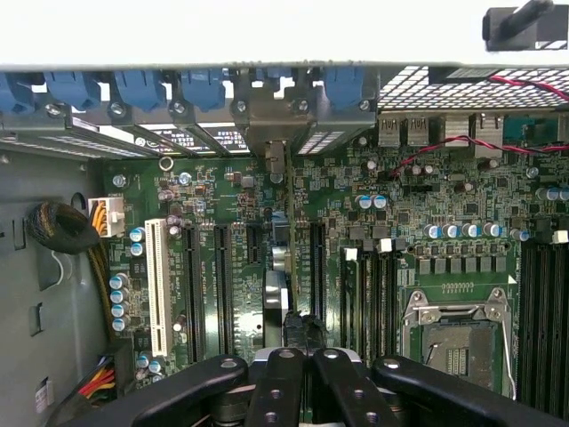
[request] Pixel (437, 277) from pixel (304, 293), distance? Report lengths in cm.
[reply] 9.0 cm
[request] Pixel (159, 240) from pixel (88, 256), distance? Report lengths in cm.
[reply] 4.6 cm
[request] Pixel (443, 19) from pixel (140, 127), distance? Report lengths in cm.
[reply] 9.8 cm
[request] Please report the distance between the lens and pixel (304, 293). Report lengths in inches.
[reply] 9.0 in
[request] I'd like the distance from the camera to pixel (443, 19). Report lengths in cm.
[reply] 7.5 cm
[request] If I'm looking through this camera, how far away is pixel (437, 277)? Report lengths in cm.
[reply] 23.3 cm
